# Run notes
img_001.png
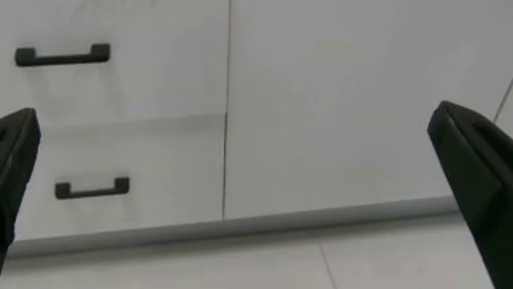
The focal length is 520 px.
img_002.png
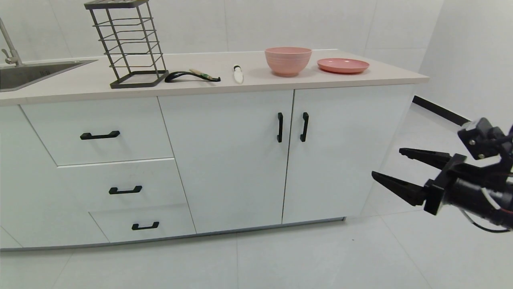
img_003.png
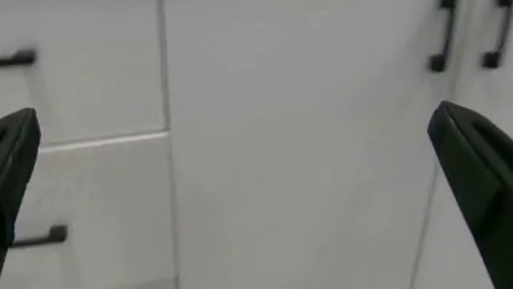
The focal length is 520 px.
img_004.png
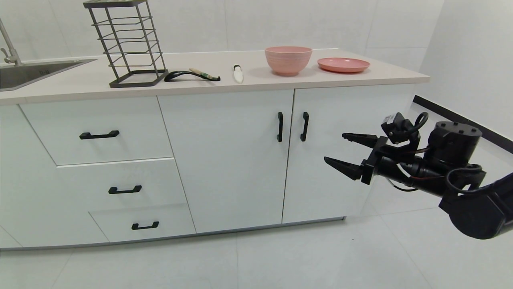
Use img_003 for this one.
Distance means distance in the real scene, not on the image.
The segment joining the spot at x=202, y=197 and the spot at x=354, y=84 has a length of 24.4cm.
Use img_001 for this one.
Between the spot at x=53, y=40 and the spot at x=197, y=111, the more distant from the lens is the spot at x=197, y=111.
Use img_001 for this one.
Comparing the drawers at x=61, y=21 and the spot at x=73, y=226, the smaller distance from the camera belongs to the drawers at x=61, y=21.
